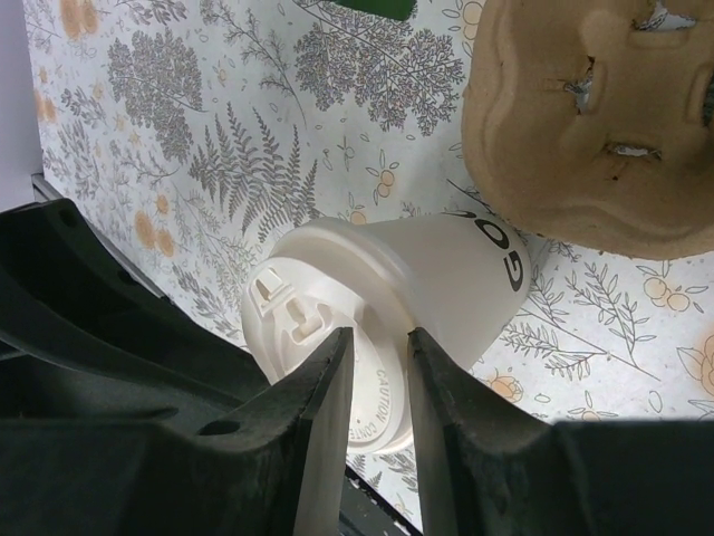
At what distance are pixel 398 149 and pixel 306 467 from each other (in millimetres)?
227

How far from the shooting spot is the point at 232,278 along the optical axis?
42.1 centimetres

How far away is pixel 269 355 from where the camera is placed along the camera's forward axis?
0.631 ft

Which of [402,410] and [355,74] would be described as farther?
[355,74]

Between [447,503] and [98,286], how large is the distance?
0.173 m

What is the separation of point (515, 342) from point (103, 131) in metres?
0.466

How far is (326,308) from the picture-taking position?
16.7 centimetres

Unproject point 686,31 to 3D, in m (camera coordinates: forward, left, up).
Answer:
(0.164, -0.117, 0.084)

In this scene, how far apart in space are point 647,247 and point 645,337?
7.5 cm

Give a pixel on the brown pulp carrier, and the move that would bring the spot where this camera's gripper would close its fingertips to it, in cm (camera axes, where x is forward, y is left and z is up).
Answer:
(630, 123), offset (3.5, -10.1, 7.7)

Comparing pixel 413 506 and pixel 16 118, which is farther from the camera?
pixel 16 118

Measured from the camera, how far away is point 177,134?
1.370 ft

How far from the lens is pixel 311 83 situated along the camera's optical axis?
0.302 metres

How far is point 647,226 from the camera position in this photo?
0.505ft

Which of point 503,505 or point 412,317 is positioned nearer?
point 503,505

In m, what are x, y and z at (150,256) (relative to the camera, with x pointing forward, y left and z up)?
(0.514, 0.215, 0.012)

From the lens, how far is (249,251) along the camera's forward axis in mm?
394

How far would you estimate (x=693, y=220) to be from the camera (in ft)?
0.482
